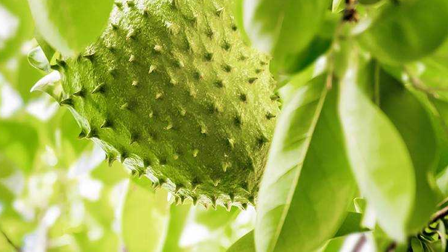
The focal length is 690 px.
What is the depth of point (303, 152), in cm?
52.5
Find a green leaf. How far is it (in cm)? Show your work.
Position in the image: (368, 159)
Endpoints: (347, 67), (404, 237)
Apparent span = √((404 - 347)² + (237 - 67)²) = 179 px
Real span ≈ 11.0 cm
Distance from the camera = focal length × real span / apparent span = 690 × 11.0 / 179 = 42.4 cm
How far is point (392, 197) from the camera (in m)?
0.412
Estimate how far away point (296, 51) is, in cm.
48.8
